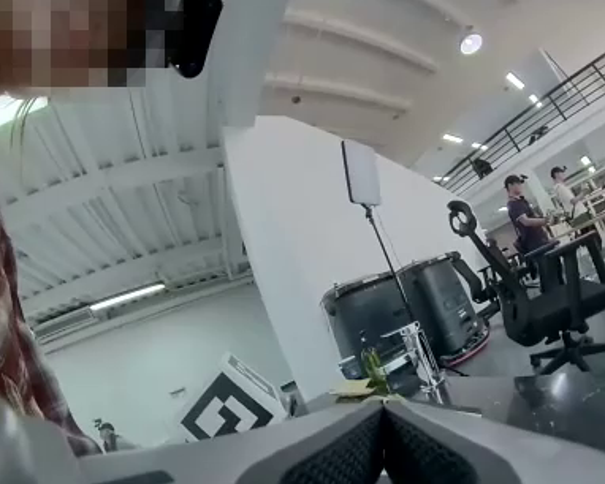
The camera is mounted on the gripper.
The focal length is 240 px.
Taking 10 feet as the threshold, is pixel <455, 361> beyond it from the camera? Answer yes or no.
No
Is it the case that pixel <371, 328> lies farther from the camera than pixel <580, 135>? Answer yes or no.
No
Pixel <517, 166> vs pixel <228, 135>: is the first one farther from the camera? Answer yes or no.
Yes
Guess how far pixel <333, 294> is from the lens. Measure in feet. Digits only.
6
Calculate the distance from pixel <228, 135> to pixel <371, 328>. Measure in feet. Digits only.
6
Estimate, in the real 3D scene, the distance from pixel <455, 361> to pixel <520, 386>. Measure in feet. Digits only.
6
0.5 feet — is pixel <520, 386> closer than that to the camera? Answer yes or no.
No
